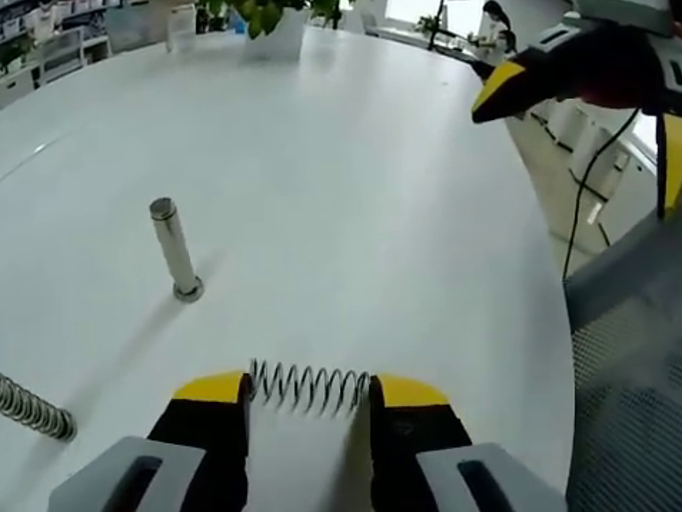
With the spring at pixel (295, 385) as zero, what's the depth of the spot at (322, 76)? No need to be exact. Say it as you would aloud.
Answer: thirty-six centimetres
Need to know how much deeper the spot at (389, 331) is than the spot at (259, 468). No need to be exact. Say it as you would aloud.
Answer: six centimetres
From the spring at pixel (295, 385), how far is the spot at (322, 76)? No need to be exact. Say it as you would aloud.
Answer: fifty-three centimetres
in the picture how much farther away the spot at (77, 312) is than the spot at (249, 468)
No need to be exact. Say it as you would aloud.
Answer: two centimetres
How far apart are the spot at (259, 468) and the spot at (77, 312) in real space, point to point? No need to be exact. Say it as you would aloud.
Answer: thirteen centimetres
